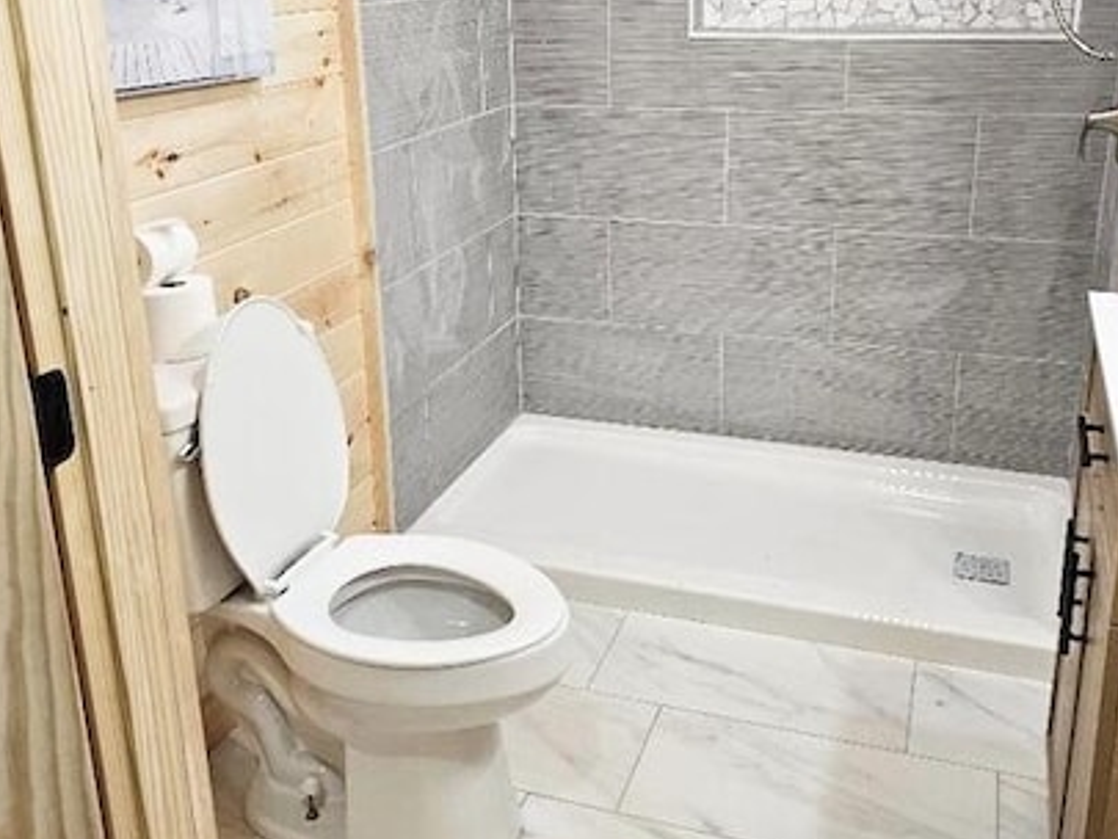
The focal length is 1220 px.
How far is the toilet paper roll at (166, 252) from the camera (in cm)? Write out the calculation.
Endpoints: (166, 218), (166, 286)
Physical size: about 9.8 cm
Size in pixels = 286 - 218 = 68 px
Distance = focal length * physical size / size in pixels = 1220 * 9.8 / 68 = 175.8 cm
